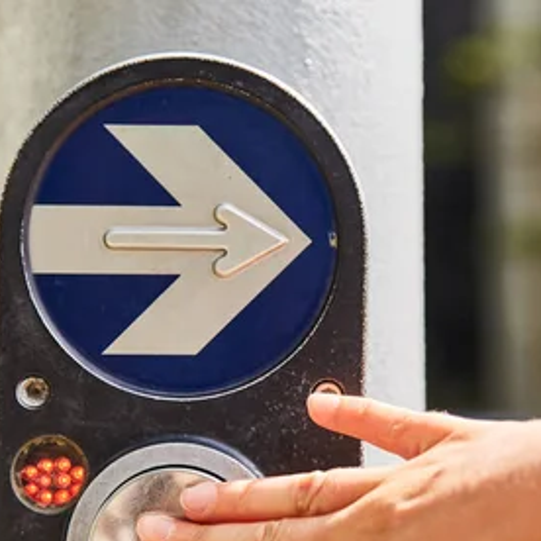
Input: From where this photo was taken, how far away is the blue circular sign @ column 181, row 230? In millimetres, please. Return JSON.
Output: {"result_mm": 906}
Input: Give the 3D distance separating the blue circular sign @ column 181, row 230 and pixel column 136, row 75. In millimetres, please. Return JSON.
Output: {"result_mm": 58}
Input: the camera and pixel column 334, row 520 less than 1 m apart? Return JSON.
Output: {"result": true}
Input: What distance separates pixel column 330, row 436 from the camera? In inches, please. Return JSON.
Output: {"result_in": 36.0}
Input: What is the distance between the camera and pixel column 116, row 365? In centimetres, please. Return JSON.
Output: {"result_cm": 91.2}
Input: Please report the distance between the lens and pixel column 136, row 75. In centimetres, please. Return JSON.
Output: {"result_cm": 90.9}
